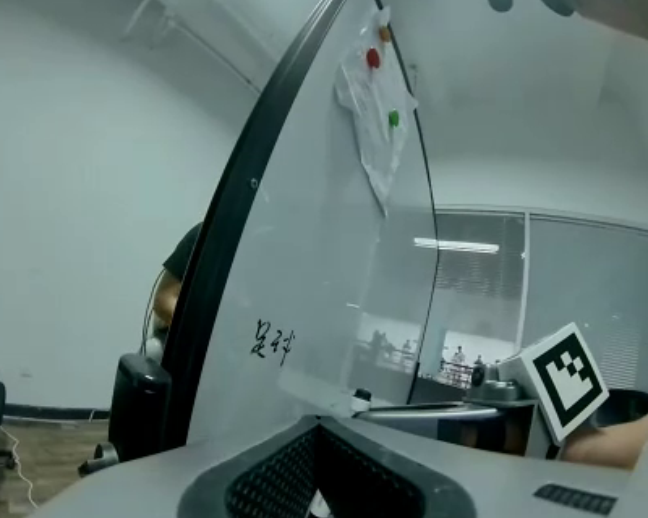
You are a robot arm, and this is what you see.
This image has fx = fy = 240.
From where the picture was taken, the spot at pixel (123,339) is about 145.8 cm away.
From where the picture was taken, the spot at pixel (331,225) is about 23.2 cm away.
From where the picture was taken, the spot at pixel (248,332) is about 14.9 cm away.
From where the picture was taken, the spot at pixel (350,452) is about 7.0 cm away.
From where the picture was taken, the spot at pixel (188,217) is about 190.9 cm away.
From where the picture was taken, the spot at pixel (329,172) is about 22.2 cm away.
